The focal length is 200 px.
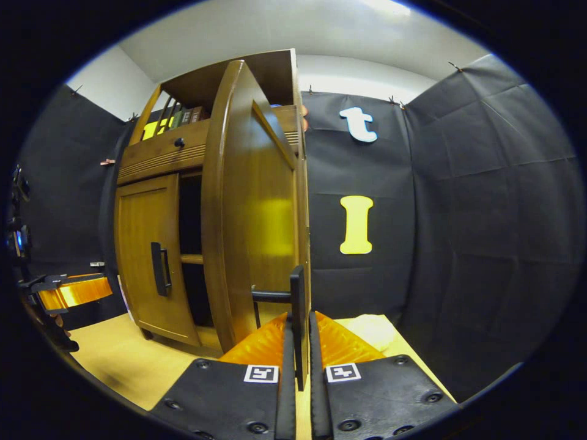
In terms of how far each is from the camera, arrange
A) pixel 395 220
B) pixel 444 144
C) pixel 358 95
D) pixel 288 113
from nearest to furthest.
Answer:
pixel 288 113 → pixel 444 144 → pixel 395 220 → pixel 358 95

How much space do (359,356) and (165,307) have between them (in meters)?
0.520

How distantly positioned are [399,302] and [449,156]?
901mm

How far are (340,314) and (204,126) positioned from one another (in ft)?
3.565

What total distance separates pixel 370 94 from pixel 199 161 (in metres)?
1.314

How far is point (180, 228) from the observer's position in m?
0.414

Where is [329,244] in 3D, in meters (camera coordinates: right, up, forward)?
(0.176, -0.133, 0.930)

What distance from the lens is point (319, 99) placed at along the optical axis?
100.9 centimetres

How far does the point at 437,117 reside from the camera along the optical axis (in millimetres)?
657

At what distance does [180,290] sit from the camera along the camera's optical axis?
1.250ft

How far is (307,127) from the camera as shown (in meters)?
0.974

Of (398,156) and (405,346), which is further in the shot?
(398,156)

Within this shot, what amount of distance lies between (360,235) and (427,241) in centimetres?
35.1

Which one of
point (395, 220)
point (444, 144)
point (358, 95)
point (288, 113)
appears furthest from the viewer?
point (358, 95)

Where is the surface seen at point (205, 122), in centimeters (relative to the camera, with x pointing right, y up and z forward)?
(-21.9, 27.6, 39.7)

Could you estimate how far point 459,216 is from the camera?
60.1 cm

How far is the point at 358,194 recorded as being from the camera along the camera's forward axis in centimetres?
92.9

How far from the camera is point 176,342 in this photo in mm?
443

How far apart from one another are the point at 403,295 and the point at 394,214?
0.519 m

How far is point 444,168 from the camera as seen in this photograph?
678 mm

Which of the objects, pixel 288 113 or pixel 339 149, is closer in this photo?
pixel 288 113

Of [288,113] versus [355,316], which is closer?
[288,113]

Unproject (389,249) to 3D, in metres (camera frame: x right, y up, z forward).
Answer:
(0.493, -0.170, 0.907)
